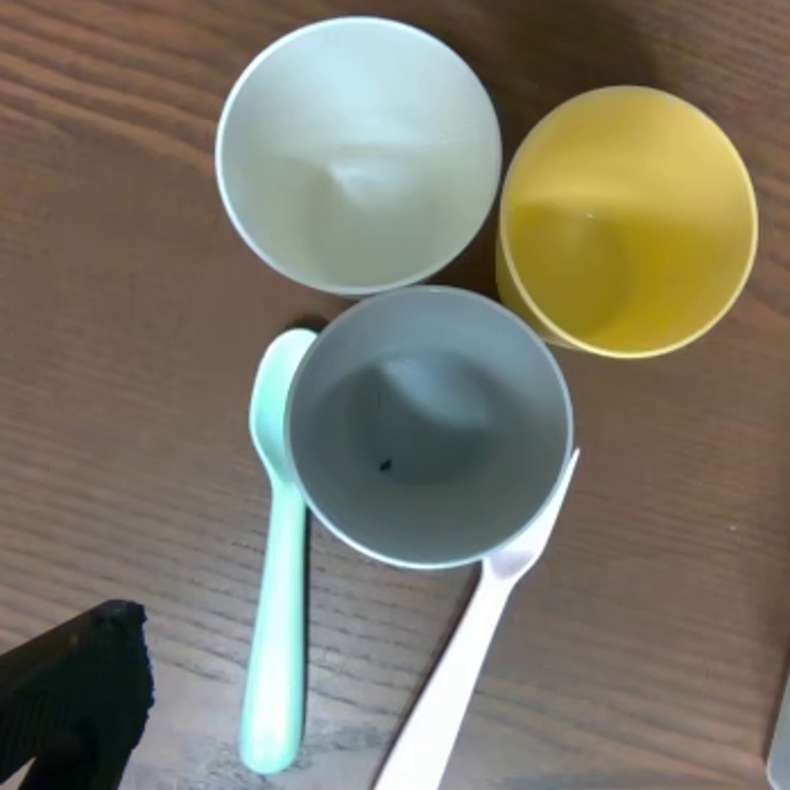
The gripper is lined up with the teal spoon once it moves 0.079m left and 0.158m down.
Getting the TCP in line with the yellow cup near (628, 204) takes 0.052m right and 0.011m up.
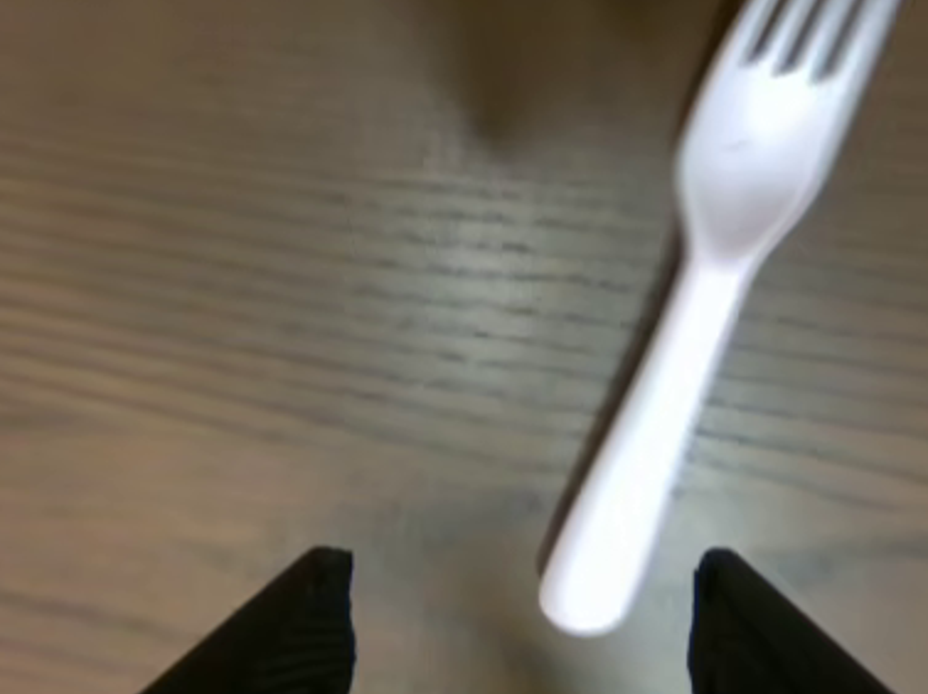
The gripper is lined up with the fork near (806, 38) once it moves 0.052m right and 0.054m up.
